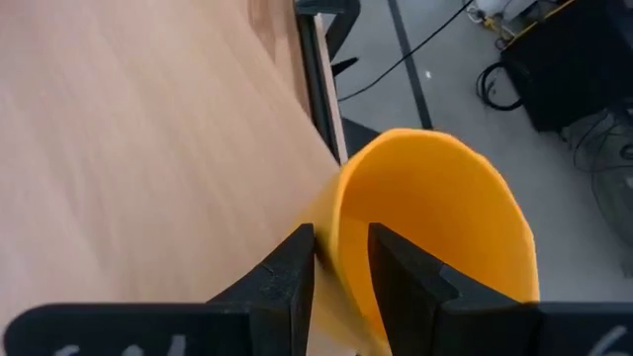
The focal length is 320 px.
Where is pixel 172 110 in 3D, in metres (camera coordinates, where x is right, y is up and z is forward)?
(-0.087, 0.043, 0.196)

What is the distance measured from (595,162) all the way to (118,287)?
104.40 inches

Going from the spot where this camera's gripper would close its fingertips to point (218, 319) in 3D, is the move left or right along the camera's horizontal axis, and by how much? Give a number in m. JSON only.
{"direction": "left", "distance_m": 0.021}

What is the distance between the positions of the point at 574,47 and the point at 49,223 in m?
2.118

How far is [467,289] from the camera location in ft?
0.205

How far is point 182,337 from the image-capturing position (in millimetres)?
35

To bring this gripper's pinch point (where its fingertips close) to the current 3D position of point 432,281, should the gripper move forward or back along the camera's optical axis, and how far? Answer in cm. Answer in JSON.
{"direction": "back", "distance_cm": 4.3}

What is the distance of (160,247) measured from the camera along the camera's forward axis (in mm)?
170

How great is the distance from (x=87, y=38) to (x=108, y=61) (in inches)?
0.76

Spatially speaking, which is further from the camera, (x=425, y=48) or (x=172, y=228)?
(x=425, y=48)

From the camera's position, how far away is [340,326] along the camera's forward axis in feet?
0.341

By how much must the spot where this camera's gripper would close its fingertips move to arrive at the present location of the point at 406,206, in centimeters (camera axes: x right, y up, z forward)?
(3.5, 0.6, 5.0)

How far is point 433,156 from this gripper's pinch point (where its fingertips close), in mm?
58

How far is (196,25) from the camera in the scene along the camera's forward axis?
222 millimetres

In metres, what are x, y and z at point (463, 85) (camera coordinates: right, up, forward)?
(0.856, 0.547, 1.832)

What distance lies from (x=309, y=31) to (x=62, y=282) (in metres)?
0.394

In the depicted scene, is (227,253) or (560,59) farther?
(560,59)

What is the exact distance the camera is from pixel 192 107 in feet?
0.662

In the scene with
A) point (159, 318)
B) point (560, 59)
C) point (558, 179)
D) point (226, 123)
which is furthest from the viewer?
point (558, 179)

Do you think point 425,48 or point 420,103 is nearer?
point 420,103

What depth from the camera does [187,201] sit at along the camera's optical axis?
18.2cm

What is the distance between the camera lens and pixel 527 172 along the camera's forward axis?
176.0cm

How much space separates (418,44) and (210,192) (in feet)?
6.340

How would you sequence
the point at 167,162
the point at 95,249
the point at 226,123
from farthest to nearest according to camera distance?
the point at 226,123 > the point at 167,162 > the point at 95,249

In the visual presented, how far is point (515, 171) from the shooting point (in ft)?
5.649

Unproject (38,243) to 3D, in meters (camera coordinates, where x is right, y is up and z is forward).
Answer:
(-0.132, -0.030, 0.152)

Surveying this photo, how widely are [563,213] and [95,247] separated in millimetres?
2181
